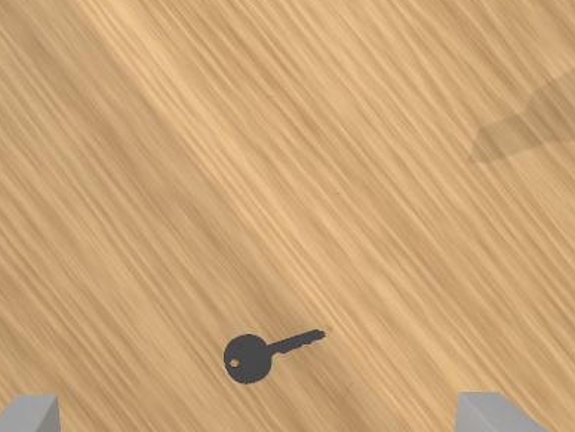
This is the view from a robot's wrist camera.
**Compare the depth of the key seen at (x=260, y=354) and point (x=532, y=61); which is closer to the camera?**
The key seen at (x=260, y=354).

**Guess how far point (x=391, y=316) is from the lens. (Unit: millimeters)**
228 millimeters.

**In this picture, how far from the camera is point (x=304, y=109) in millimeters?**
232 millimeters.

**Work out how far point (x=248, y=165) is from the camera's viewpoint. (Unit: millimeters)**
226 millimeters.

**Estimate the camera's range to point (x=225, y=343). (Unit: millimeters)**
217 millimeters.

